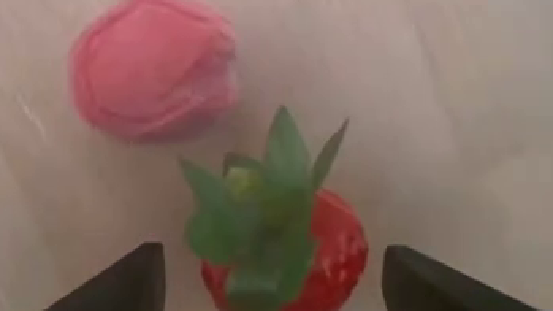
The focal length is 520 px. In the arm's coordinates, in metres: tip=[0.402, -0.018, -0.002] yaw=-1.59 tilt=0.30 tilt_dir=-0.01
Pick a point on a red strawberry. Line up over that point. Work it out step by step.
Red strawberry: at (274, 234)
Where the gripper would land: (282, 273)
Error right in the image ≈ -0.002 m
Error up in the image ≈ 0.009 m
Image right, in the arm's axes = (cos(yaw), sin(yaw)) = (cos(-1.59), sin(-1.59)) = (-0.019, -1.000)
Image up, in the arm's axes = (-sin(yaw), cos(yaw)) = (1.000, -0.019)
Move = error right * image right + error up * image up = -0.002 * (-0.019, -1.000) + 0.009 * (1.000, -0.019) = (0.009, 0.002) m
New position = tip + move = (0.402, -0.018) + (0.009, 0.002) = (0.411, -0.016) m
Length of the move = sqrt(0.009^2 + 0.002^2) = 0.009 m
Lined up to begin with (within 0.02 m)? 0.009 < 0.02, so yes
